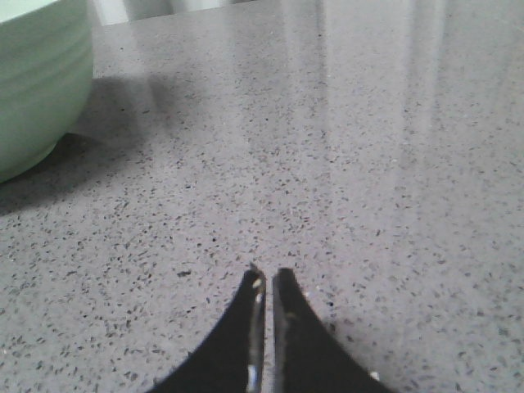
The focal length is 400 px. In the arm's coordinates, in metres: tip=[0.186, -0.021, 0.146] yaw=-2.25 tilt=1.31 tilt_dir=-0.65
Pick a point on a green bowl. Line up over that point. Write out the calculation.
Green bowl: pixel (46, 51)
Where the gripper would land: (284, 369)
Offset right in the picture: about -0.107 m
Offset up in the picture: about 0.140 m
Picture right, in the arm's axes = (cos(yaw), sin(yaw)) = (cos(-2.25), sin(-2.25)) = (-0.628, -0.778)
Picture up, in the arm's axes = (-sin(yaw), cos(yaw)) = (0.778, -0.628)
Move = offset right * picture right + offset up * picture up = -0.107 * (-0.628, -0.778) + 0.140 * (0.778, -0.628) = (0.176, -0.005) m
Target = tip + move = (0.186, -0.021) + (0.176, -0.005) = (0.362, -0.026) m
Distance to move = sqrt(0.176^2 + (-0.005)^2) = 0.176 m
Lined up to begin with (within 0.02 m)? 0.176 >= 0.02, so no
